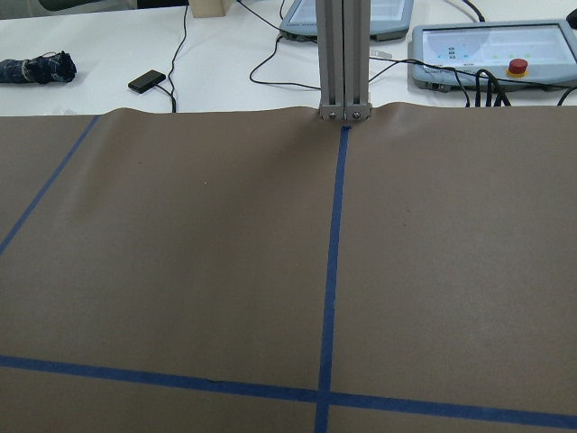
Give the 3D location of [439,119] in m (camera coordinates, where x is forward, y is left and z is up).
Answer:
(0.554, -0.201, 0.127)

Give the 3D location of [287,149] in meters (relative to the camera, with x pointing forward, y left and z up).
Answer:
(0.553, 0.002, 0.087)

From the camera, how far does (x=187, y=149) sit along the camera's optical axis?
58.1cm

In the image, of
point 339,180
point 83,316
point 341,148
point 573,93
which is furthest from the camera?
point 573,93

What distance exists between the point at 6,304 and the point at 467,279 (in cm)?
47.5

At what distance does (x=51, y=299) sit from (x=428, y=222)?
408 mm

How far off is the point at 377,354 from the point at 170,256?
0.241 metres

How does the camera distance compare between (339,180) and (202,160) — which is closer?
(339,180)

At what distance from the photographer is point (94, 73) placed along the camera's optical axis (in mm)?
995

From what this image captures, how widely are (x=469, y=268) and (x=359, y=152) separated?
0.665ft

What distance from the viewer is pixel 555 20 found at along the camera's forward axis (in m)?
0.829

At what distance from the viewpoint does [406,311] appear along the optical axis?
0.381 metres

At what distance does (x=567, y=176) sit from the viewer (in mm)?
462

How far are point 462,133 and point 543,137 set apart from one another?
0.092m

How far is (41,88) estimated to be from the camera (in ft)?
3.194

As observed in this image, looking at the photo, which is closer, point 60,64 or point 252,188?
point 252,188

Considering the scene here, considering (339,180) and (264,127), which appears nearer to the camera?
(339,180)

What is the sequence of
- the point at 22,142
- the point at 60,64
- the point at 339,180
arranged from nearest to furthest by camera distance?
the point at 339,180, the point at 22,142, the point at 60,64

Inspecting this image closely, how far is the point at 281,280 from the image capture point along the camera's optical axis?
419 mm

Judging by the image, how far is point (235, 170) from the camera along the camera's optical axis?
21.23 inches

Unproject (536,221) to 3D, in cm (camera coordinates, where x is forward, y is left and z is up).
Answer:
(42.7, -25.5, -0.7)

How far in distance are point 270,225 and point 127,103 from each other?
0.583 meters

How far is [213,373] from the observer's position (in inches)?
14.42
